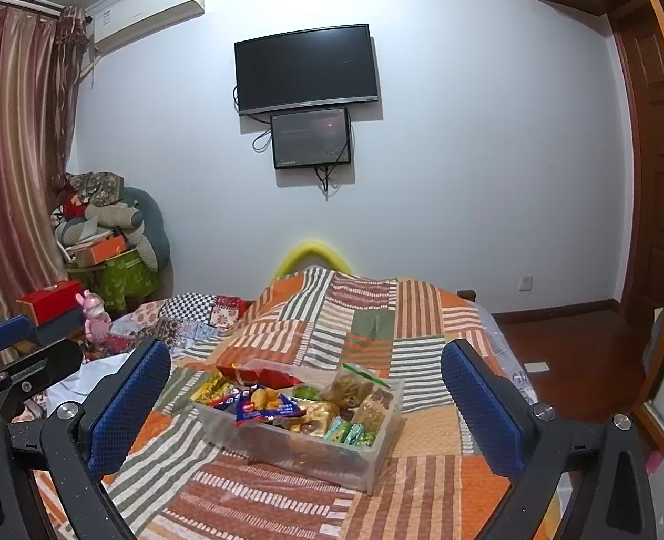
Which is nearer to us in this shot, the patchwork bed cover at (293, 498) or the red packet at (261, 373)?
The patchwork bed cover.
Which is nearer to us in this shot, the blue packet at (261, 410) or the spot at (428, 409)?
The blue packet at (261, 410).
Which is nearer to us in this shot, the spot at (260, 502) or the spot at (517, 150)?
The spot at (260, 502).
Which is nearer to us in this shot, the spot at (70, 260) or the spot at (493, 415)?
The spot at (493, 415).
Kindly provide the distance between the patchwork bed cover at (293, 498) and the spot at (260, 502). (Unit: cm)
3.8 cm.
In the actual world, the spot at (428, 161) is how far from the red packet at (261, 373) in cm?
144.7 cm.
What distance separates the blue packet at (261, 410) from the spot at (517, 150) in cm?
176.1 cm.
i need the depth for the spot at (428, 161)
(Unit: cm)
155.3 cm.
